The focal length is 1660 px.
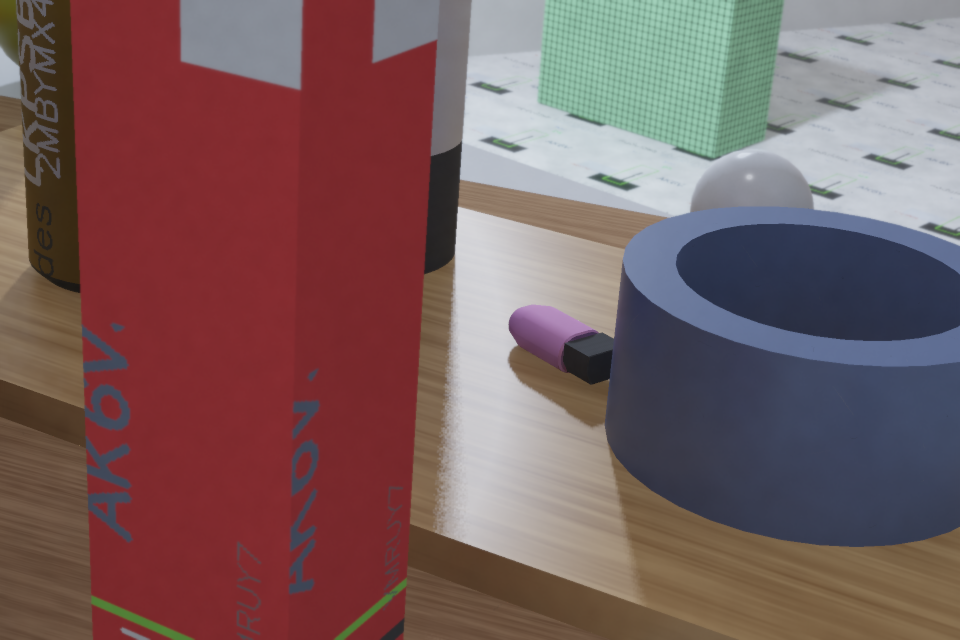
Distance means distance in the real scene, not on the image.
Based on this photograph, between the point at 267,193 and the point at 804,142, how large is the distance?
3037 mm

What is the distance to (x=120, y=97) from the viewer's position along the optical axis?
259 millimetres

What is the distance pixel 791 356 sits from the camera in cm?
37.9

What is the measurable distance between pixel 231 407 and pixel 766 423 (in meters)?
0.160

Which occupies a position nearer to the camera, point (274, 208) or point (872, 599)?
point (274, 208)

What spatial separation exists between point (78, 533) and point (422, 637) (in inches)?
3.59

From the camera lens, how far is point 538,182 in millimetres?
659

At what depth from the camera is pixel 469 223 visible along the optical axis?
57.7 cm

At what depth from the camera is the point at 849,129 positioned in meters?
3.296

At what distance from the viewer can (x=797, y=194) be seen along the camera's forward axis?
562 mm

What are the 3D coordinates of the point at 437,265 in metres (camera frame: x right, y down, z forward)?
(-0.014, -0.018, 0.536)

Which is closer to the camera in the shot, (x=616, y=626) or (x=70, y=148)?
(x=616, y=626)

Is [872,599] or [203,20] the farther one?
[872,599]

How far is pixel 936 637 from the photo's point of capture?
0.364 metres

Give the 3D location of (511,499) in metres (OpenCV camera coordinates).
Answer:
(0.008, 0.044, 0.407)

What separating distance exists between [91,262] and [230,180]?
1.40 inches

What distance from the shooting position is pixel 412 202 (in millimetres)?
279
